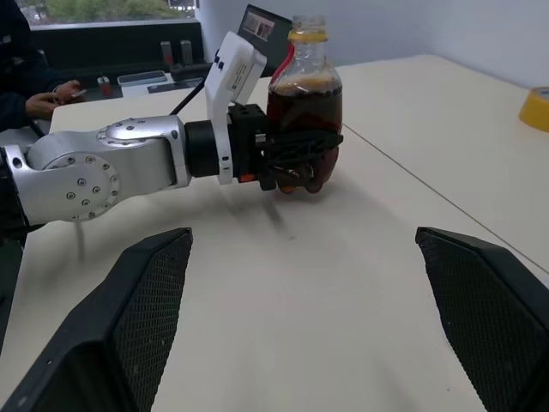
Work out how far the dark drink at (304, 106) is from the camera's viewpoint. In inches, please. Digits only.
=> 10.9
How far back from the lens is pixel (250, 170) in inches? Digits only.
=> 11.7
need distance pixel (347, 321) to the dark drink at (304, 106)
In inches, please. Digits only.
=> 6.6
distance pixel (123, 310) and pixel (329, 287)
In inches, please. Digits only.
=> 8.2
